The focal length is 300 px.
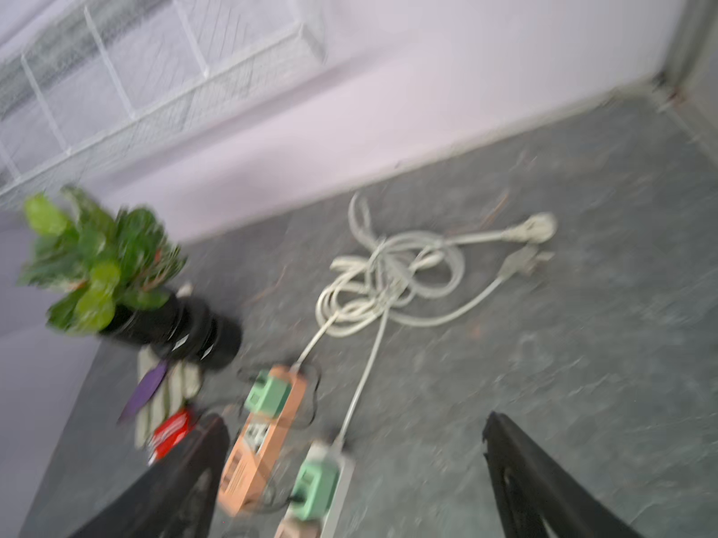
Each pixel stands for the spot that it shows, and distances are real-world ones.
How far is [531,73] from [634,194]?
0.213 meters

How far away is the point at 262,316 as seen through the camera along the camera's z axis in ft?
1.740

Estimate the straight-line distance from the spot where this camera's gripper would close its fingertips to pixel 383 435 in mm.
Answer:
307

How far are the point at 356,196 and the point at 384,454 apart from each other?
1.333 ft

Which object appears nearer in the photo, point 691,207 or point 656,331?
point 656,331

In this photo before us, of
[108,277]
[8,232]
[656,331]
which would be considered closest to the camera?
[108,277]

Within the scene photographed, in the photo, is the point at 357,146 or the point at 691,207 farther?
the point at 357,146

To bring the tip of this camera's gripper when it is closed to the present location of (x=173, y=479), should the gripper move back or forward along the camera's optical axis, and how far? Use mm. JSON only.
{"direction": "back", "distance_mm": 25}

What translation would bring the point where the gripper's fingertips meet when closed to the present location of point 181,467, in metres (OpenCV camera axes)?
(-0.042, -0.003, -0.022)

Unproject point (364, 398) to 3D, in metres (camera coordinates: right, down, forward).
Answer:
(0.006, 0.157, 0.397)

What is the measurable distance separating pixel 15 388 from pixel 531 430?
0.884 m

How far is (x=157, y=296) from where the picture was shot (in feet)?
1.139

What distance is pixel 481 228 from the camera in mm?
458

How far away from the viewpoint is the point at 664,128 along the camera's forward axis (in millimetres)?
434

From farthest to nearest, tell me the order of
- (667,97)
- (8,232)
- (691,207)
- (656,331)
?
(8,232) → (667,97) → (691,207) → (656,331)

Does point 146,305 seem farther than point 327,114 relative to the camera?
No

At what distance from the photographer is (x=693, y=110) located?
16.95 inches

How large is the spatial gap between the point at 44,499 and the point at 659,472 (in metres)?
0.862

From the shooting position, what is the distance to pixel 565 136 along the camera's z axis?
486 mm

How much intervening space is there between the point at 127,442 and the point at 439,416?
0.519 metres

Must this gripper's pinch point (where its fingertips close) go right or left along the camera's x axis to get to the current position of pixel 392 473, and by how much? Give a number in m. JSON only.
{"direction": "right", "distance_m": 0.039}

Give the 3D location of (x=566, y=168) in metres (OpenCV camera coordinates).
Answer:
(0.310, -0.141, 0.457)

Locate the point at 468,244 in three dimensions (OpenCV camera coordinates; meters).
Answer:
(0.162, -0.035, 0.452)

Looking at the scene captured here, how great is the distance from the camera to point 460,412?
35.4 cm

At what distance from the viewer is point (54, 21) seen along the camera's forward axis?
1.194ft

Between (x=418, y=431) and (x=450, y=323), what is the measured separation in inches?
5.11

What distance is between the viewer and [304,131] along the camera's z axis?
517 millimetres
